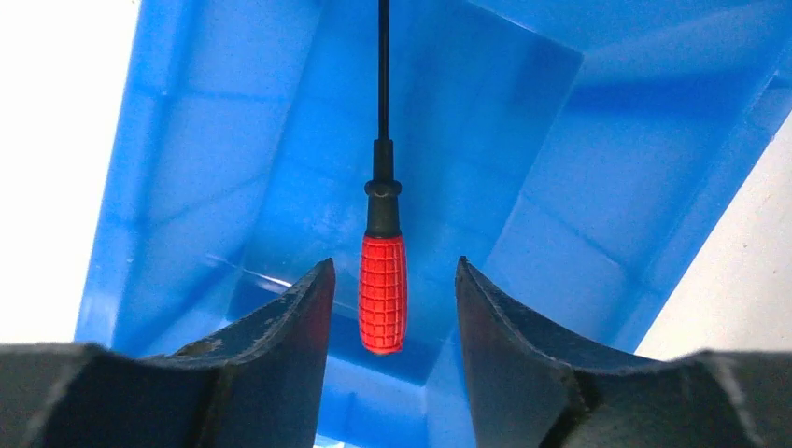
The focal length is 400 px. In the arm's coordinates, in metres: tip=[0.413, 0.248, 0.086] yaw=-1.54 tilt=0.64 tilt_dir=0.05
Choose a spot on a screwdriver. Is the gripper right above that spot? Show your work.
Screwdriver: at (383, 261)
Spot straight below the gripper: (395, 257)
Error right in the image ≈ -0.005 m
Error up in the image ≈ -0.002 m
Image right, in the arm's axes = (cos(yaw), sin(yaw)) = (cos(-1.54), sin(-1.54)) = (0.031, -1.000)
Image up, in the arm's axes = (-sin(yaw), cos(yaw)) = (1.000, 0.031)
Move = error right × image right + error up × image up = -0.005 × (0.031, -1.000) + (-0.002) × (1.000, 0.031) = (-0.002, 0.005) m
Goal = tip + move = (0.413, 0.248) + (-0.002, 0.005) = (0.411, 0.253) m
Distance to move = √((-0.002)² + 0.005²) = 0.005 m
Lined up (within 0.02 m)? 0.005 < 0.02, so yes
